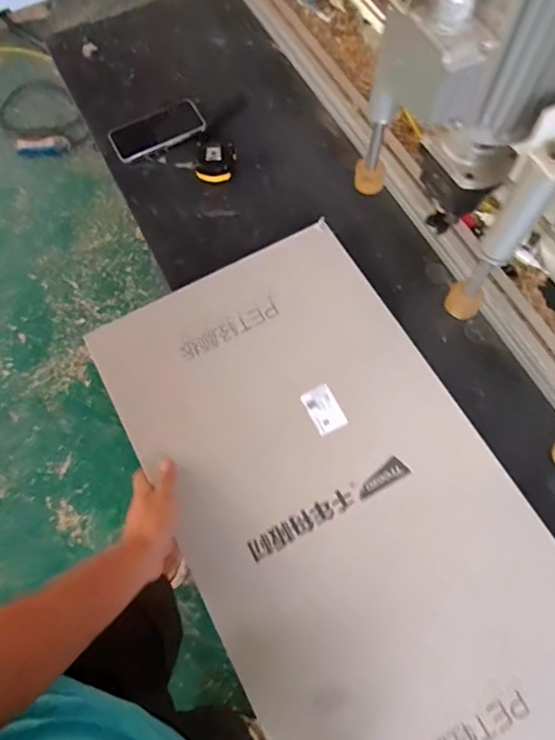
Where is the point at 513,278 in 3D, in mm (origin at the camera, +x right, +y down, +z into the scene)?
(335, -129, 722)

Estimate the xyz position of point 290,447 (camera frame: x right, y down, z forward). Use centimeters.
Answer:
(1.6, 9.8, 64.1)

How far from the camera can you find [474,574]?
0.572 metres

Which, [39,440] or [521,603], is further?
[39,440]

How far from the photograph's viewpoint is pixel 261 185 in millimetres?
812

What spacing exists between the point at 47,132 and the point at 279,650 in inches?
78.98

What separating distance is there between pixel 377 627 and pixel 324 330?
1.224 ft

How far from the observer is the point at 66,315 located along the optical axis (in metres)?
1.623

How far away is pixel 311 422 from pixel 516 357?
0.285 meters

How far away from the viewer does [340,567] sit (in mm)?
596

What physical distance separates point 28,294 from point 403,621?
1512 millimetres

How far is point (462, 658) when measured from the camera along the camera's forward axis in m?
0.551

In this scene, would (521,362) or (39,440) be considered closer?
(521,362)

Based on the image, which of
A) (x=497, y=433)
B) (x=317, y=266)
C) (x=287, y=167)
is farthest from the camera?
(x=287, y=167)

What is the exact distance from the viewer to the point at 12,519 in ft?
4.628

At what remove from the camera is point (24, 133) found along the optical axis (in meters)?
1.849

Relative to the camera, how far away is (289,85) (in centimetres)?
89.9

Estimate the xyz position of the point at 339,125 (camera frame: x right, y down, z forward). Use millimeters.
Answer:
(103, -410, 852)

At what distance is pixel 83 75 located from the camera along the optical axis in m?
0.900

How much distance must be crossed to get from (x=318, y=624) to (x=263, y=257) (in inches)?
19.10

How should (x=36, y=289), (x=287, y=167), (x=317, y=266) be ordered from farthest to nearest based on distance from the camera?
1. (x=36, y=289)
2. (x=287, y=167)
3. (x=317, y=266)

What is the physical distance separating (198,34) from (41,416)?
3.609 ft

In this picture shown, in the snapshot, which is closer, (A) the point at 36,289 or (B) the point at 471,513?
(B) the point at 471,513
